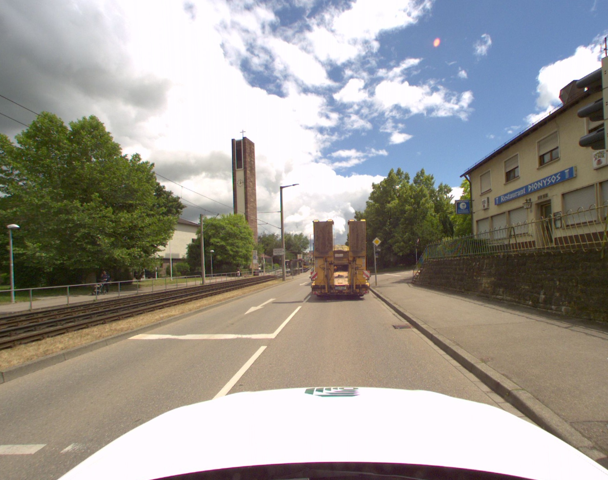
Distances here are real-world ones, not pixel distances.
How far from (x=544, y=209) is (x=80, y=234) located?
27781 millimetres

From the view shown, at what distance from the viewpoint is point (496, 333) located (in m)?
5.88

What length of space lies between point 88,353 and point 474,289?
1189 cm

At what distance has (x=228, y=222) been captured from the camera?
61.5 metres

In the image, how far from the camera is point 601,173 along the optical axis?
40.6ft

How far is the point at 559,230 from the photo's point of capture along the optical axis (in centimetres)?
1471

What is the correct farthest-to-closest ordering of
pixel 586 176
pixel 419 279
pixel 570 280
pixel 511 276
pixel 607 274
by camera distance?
1. pixel 419 279
2. pixel 586 176
3. pixel 511 276
4. pixel 570 280
5. pixel 607 274

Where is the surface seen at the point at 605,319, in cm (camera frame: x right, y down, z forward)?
(598, 154, 599)

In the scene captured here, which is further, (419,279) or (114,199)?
(114,199)

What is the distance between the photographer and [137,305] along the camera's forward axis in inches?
611

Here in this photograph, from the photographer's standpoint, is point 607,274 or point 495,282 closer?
point 607,274

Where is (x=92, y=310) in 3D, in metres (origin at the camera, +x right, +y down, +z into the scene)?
(-9.09, 3.04, 14.78)

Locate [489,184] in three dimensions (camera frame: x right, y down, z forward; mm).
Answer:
(12390, -3641, 21222)

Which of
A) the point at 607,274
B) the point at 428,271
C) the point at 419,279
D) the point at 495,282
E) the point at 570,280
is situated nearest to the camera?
the point at 607,274

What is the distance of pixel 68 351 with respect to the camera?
5874mm

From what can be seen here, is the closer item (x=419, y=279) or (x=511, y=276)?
(x=511, y=276)

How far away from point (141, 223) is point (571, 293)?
27.5 m

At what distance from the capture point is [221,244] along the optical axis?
5627 cm

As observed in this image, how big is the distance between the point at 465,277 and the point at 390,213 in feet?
130

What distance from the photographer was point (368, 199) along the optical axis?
60.3 m

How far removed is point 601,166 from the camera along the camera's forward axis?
12.2 meters

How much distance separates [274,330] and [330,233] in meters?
6.80

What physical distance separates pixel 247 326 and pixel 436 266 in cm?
1175
